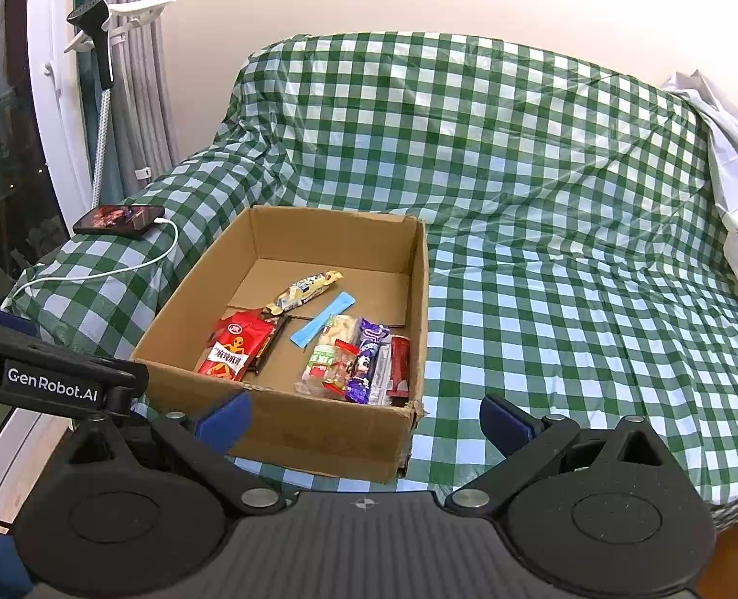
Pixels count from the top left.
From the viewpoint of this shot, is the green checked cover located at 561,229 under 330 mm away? No.
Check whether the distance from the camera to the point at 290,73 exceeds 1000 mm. No.
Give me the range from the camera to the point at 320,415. Approximately 285 mm.
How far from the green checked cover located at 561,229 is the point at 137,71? approx 1226 mm
